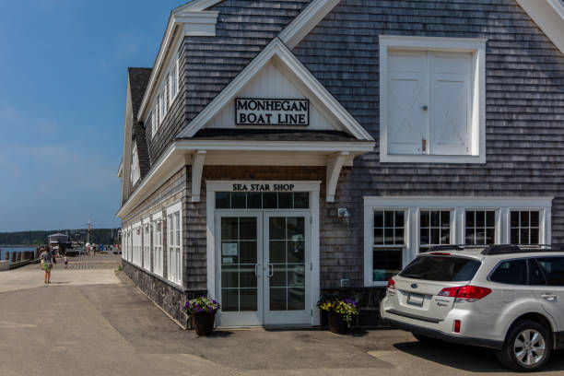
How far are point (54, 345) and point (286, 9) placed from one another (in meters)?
7.68

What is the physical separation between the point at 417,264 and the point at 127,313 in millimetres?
7614

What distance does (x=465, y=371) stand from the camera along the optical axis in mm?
8312

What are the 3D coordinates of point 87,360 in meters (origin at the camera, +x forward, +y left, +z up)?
(8.93, 2.91, -2.58)

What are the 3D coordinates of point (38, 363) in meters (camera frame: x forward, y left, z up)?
(8.77, 3.58, -2.58)

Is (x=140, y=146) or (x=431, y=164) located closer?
(x=431, y=164)

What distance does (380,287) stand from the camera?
12008mm

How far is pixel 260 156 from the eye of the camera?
444 inches

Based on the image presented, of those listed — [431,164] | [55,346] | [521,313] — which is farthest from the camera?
[431,164]

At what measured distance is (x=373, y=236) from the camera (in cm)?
1210

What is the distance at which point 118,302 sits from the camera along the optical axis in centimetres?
1648

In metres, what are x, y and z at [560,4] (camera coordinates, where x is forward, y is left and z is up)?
(12.50, -5.83, 3.85)

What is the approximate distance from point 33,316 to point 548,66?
12743 millimetres

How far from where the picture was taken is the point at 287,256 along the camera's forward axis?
11.7 m

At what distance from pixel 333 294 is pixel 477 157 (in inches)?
165

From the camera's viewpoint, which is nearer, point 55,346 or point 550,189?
point 55,346

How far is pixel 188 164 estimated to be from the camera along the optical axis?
11.3 metres

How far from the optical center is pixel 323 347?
32.4 feet

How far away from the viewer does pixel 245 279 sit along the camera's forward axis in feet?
37.9

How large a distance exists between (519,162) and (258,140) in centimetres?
584

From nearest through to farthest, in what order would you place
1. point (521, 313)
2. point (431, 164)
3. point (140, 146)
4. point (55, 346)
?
point (521, 313), point (55, 346), point (431, 164), point (140, 146)

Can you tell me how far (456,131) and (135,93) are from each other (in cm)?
1452

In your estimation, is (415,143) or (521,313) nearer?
(521,313)
